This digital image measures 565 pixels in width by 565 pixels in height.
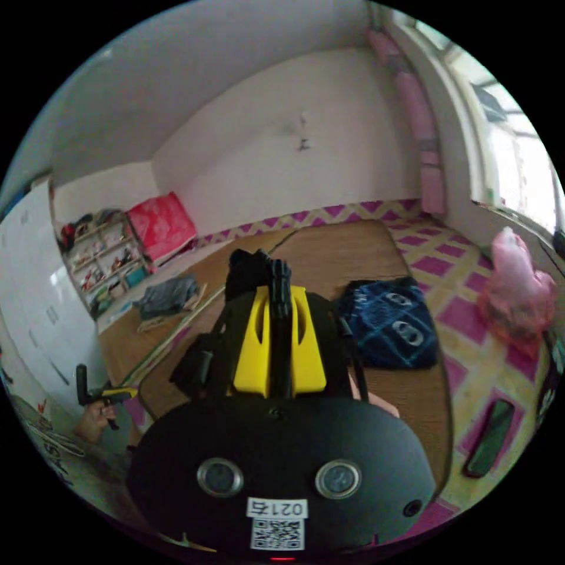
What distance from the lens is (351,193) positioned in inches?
75.58

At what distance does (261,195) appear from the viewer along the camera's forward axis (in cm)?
239.5

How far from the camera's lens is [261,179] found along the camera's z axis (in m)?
2.25

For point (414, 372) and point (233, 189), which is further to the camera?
point (233, 189)

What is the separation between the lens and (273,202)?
2397mm

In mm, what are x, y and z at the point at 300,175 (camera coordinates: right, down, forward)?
(207, -1578, 2027)

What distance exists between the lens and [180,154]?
2.35m

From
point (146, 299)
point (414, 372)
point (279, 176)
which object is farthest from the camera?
point (279, 176)

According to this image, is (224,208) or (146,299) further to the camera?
(224,208)

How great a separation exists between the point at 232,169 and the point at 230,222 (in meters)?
0.97

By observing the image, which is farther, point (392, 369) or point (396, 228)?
point (396, 228)

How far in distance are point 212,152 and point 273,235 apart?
1.95 m

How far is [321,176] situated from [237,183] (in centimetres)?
137.6

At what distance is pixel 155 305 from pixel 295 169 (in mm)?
2303

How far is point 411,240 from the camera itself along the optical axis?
1160 mm

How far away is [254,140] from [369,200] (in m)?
1.88

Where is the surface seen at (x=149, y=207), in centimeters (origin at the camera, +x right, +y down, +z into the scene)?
(-284.8, -170.7, 257.8)

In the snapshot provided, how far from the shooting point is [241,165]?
7.210ft

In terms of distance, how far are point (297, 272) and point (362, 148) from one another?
74.59 inches

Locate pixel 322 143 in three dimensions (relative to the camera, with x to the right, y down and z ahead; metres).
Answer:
(0.481, -1.881, 1.654)

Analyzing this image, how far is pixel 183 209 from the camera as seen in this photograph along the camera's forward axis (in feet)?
10.16

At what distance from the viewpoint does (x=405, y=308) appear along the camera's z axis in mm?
528

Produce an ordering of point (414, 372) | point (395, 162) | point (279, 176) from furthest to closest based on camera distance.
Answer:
point (279, 176), point (395, 162), point (414, 372)
